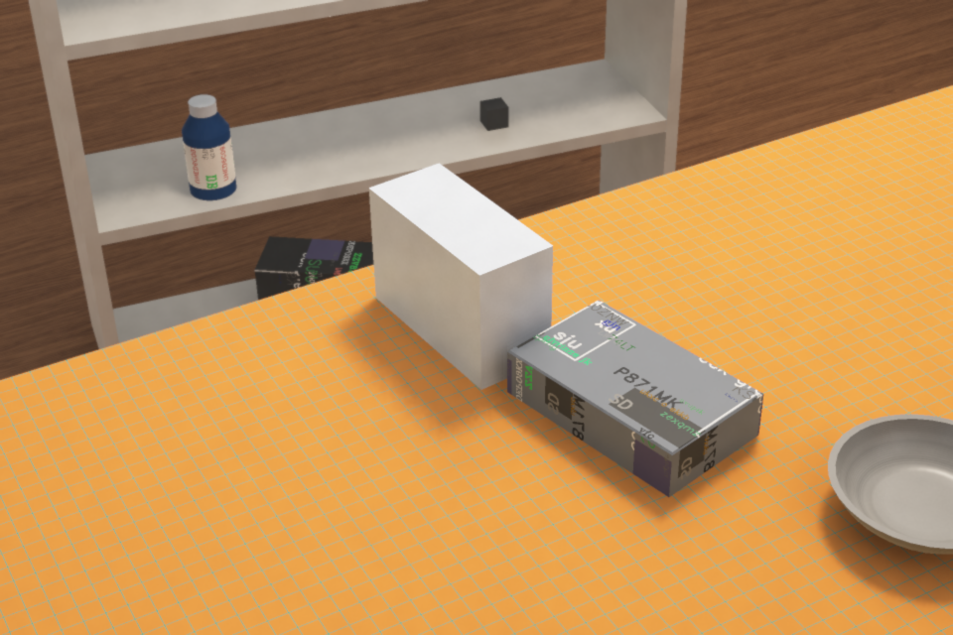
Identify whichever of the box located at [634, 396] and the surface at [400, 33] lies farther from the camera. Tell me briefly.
That would be the surface at [400, 33].
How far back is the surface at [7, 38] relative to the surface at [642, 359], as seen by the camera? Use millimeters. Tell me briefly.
Looks like 1985 mm.
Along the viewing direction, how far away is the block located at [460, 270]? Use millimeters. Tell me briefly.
I'd estimate 659 mm.
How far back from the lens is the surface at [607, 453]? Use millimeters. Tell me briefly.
Somewhere near 641 mm.
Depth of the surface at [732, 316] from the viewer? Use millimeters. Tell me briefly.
Around 725 mm.
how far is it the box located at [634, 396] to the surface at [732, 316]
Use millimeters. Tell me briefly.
Roughly 108 mm.
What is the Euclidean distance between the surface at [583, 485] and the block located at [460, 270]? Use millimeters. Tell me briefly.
Estimated: 106 mm.
